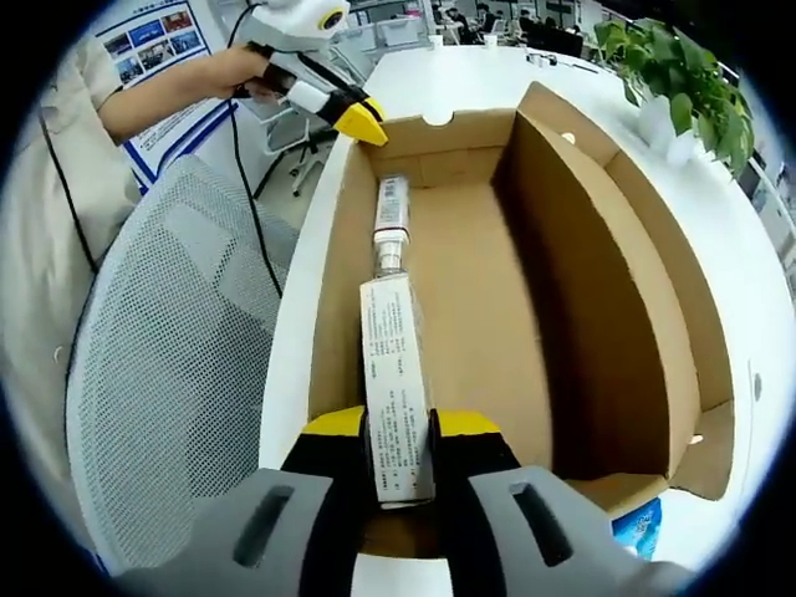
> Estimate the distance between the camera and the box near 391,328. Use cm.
roughly 12.9 centimeters
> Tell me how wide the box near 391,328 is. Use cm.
roughly 2.7 centimeters
